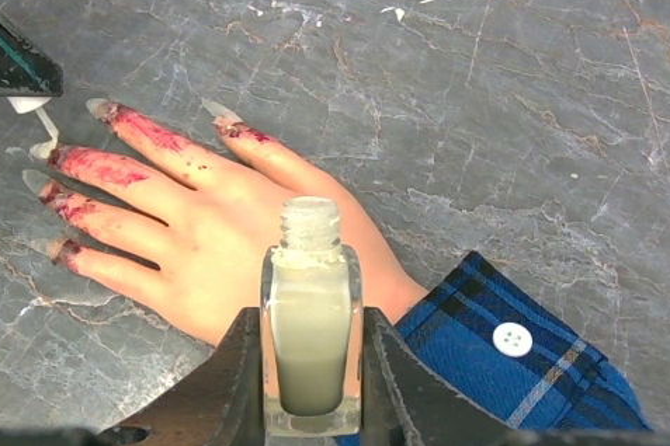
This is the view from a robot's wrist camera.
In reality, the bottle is 2 centimeters wide.
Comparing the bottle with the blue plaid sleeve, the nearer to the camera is the bottle.
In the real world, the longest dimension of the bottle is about 5 centimeters.
